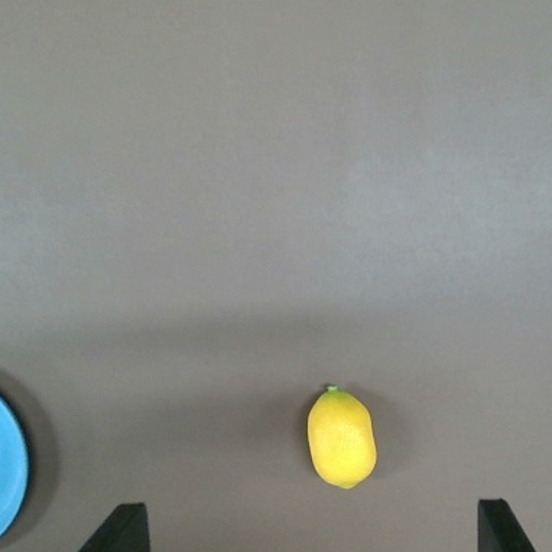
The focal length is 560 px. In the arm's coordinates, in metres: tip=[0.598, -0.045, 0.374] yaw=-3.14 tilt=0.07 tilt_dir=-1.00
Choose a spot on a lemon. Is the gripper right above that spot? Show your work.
Lemon: at (343, 450)
Going straight down, the gripper lands at: (350, 343)
Error right in the image ≈ -0.005 m
Error up in the image ≈ -0.084 m
Image right, in the arm's axes = (cos(yaw), sin(yaw)) = (cos(-3.14), sin(-3.14)) = (-1.000, -0.002)
Image up, in the arm's axes = (-sin(yaw), cos(yaw)) = (0.002, -1.000)
Move = error right * image right + error up * image up = -0.005 * (-1.000, -0.002) + (-0.084) * (0.002, -1.000) = (0.005, 0.084) m
New position = tip + move = (0.598, -0.045) + (0.005, 0.084) = (0.603, 0.039) m
Length of the move = sqrt(0.005^2 + 0.084^2) = 0.084 m
Lined up (within 0.02 m)? 0.084 >= 0.02, so no
